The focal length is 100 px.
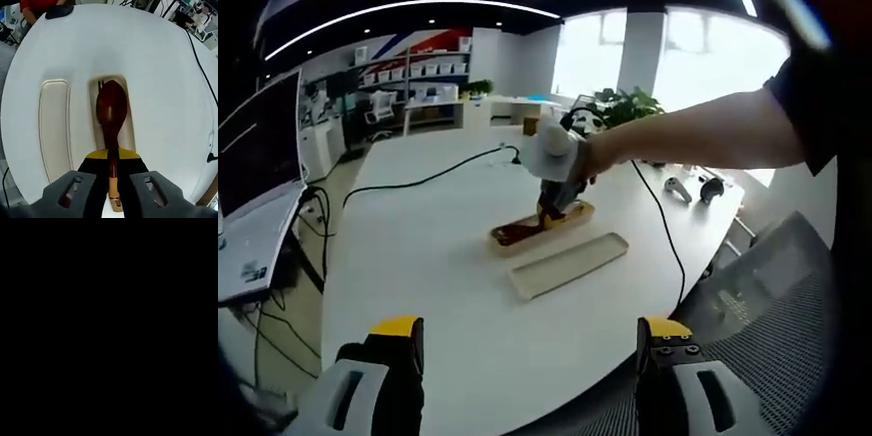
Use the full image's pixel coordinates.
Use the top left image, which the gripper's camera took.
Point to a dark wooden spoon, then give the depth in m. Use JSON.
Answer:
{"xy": [111, 109], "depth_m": 0.126}

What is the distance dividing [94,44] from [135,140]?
18.3cm

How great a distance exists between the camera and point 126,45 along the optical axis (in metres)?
0.157

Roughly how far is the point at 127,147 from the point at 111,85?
0.313 ft

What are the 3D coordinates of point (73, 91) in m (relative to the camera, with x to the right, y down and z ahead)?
(-0.053, -0.026, 0.137)

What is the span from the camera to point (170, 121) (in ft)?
0.487

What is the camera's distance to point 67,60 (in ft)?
0.464

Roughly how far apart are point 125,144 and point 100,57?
0.146m

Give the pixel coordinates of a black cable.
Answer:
(212, 91)

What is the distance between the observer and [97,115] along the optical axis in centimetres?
13.2

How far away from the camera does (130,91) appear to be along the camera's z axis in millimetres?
146

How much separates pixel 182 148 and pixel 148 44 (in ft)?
0.780

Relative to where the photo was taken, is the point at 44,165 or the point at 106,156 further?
the point at 44,165

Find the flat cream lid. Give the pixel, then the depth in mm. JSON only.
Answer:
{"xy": [54, 131], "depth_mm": 127}

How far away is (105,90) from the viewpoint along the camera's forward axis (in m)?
0.131

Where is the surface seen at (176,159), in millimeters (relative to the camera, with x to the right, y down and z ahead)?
(139, 106, 142)

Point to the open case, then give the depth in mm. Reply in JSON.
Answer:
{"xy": [129, 129], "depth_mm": 138}

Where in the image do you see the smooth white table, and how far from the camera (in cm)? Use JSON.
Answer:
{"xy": [156, 59], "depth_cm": 16.1}

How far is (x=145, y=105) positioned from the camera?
0.480 feet

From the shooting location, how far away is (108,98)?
0.423ft

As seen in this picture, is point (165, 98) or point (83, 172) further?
point (165, 98)

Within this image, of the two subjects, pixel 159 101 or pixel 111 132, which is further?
pixel 159 101
